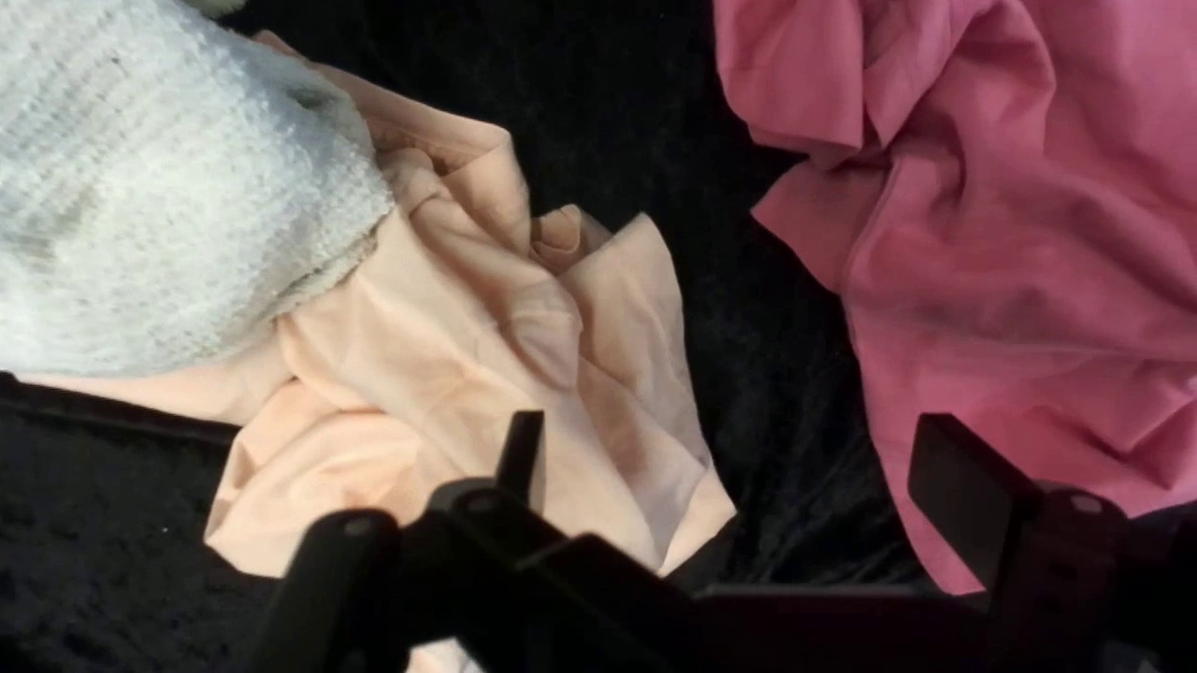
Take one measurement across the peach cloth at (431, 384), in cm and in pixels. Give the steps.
Actual size ≈ 18.9 cm
Edges: (263, 574), (583, 214)
Size in the image = √((583 - 263)² + (574 - 214)²) = 482 px
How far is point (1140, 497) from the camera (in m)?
0.231
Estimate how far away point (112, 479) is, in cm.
32.6
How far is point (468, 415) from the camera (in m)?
0.201
